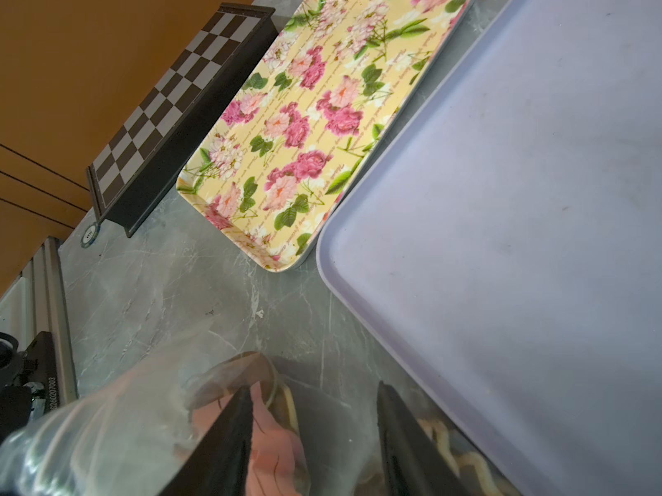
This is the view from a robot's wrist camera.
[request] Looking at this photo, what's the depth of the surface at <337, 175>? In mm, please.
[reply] 233
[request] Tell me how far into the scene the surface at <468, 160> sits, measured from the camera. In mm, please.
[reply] 190
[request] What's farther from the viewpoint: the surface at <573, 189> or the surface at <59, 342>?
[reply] surface at <59, 342>
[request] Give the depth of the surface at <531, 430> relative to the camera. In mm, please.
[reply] 131
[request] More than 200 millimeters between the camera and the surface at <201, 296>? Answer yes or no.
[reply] yes
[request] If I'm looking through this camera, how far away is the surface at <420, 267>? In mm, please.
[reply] 177
